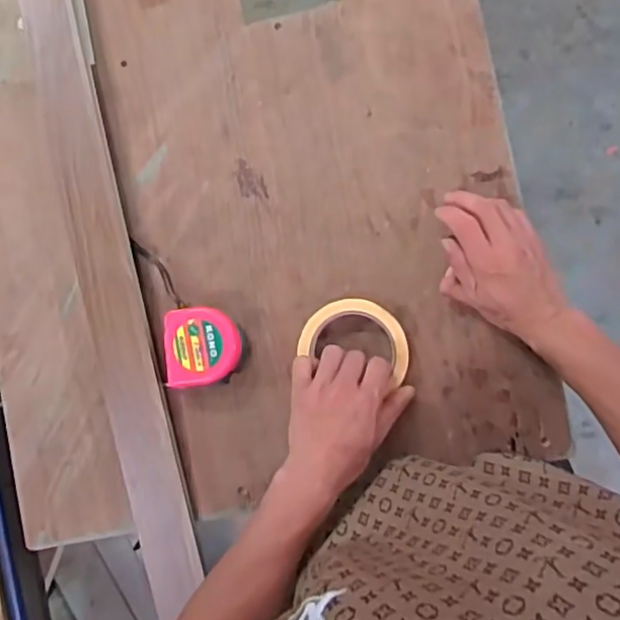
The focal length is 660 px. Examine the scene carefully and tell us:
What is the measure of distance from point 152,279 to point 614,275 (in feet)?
3.866

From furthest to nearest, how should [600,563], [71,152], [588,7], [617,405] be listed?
[588,7] → [71,152] → [617,405] → [600,563]

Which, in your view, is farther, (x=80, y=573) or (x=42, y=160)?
(x=80, y=573)

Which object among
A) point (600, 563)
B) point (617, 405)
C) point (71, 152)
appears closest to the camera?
point (600, 563)

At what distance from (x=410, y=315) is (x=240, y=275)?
17.2 centimetres

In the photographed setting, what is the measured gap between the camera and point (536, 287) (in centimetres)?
58.0

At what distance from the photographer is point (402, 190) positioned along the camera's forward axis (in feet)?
2.111

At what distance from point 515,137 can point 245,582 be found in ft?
4.167

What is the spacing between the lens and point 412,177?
643 mm

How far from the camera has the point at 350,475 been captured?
561mm

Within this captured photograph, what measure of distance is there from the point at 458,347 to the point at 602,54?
1160mm

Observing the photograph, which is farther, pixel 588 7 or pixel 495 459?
pixel 588 7

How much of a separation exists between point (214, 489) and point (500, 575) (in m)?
0.357

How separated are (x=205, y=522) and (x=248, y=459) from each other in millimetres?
73

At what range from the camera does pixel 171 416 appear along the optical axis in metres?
0.649

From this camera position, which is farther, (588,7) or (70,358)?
(588,7)

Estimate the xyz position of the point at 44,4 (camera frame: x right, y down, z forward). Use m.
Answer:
(-0.264, -0.303, 0.658)

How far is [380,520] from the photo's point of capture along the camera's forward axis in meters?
0.519

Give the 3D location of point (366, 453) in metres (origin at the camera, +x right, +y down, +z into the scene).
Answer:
(0.048, 0.122, 0.565)

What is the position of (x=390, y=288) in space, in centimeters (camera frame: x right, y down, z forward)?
(7.8, -2.1, 64.3)

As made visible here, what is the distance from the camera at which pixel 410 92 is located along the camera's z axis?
0.644 metres

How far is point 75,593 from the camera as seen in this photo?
1.492 metres

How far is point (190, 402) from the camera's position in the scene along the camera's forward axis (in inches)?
25.70
